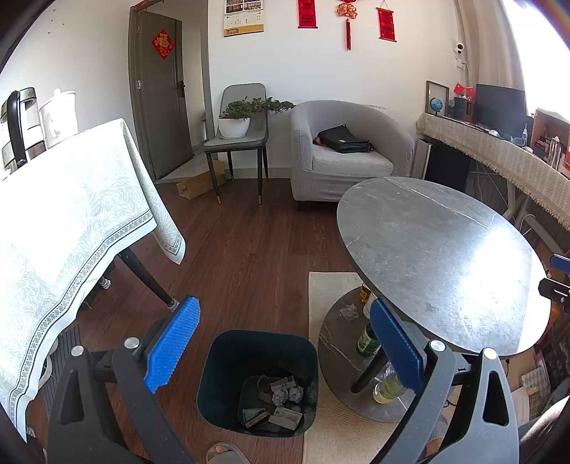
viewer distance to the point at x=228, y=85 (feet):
5
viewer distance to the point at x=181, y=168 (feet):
8
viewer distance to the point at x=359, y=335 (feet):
2
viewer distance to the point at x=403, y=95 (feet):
4
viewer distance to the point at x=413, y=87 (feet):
4
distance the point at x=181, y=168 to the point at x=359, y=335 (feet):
8
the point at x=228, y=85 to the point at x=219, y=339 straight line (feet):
6
